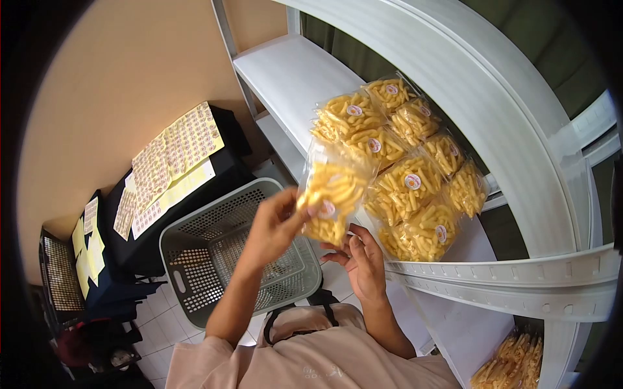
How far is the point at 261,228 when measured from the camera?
0.257 metres

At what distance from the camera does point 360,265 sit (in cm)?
28.9

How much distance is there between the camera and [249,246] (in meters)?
0.257

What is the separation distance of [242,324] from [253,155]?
3.970 feet

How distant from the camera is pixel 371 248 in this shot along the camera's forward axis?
32.0 centimetres

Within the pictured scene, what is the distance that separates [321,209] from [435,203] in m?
0.221

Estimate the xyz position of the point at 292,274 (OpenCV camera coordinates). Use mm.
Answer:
(-145, 337, 922)

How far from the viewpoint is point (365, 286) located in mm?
290

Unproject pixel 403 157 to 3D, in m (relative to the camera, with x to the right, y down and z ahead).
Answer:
(0.153, -0.090, 0.351)

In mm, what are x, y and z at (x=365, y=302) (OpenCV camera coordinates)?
(76, 172, 315)

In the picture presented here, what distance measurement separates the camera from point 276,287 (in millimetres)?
867

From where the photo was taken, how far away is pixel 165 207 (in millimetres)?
589

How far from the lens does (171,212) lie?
0.590m

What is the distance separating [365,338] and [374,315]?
0.162 ft

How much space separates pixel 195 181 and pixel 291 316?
55.7 cm

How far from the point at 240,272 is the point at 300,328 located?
0.949 ft

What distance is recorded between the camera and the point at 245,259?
258mm
